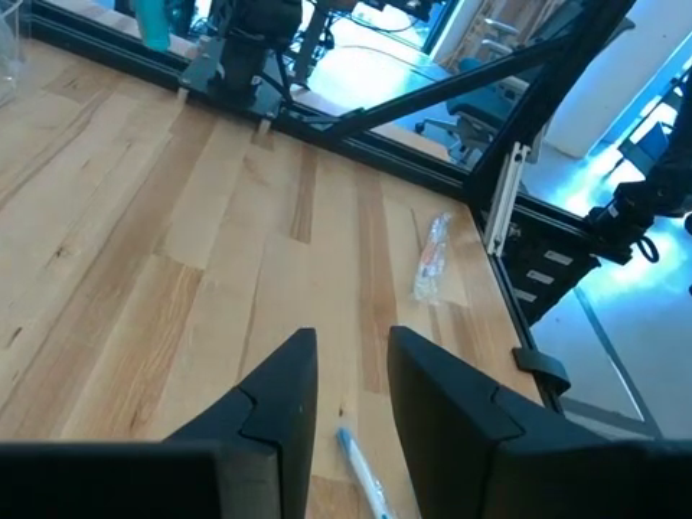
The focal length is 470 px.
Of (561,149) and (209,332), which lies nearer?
(209,332)

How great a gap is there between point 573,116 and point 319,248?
4.14 meters

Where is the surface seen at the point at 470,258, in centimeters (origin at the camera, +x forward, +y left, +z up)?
(57.1, -14.8, 0.1)

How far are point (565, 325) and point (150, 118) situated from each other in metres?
2.20

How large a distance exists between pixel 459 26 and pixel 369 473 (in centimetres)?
408.5

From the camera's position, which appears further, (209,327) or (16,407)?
(209,327)

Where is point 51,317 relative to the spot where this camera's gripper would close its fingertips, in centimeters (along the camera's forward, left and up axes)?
(17.5, 19.1, -1.7)

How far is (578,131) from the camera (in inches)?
158.25

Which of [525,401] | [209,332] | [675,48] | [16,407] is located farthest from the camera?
[675,48]

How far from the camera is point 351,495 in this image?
28.6 cm

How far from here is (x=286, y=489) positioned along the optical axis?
0.06 metres

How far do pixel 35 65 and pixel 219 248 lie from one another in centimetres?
32.0

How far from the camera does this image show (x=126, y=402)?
10.50 inches

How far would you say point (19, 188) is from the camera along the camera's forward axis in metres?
0.35

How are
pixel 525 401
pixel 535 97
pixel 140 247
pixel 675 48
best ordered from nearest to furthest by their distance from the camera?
pixel 525 401, pixel 140 247, pixel 535 97, pixel 675 48

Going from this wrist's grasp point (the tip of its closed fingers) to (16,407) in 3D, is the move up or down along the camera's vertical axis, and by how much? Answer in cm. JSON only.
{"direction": "down", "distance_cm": 6.0}

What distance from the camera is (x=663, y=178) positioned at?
0.66 meters

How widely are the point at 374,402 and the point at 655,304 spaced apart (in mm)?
3064

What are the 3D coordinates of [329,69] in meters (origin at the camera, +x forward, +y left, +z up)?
(3.165, 0.117, 1.282)

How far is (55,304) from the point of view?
29.3 cm

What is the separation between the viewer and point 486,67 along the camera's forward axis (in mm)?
565

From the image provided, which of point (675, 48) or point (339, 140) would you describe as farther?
point (675, 48)

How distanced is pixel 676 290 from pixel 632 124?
5.202ft

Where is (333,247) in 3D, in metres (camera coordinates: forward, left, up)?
(0.470, 0.013, 0.012)

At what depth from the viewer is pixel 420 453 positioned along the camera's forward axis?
8.5cm

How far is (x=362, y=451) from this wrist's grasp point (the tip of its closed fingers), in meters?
0.23

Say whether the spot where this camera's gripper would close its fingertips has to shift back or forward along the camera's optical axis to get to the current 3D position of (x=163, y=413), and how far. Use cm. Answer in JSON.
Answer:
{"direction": "forward", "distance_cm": 16.2}
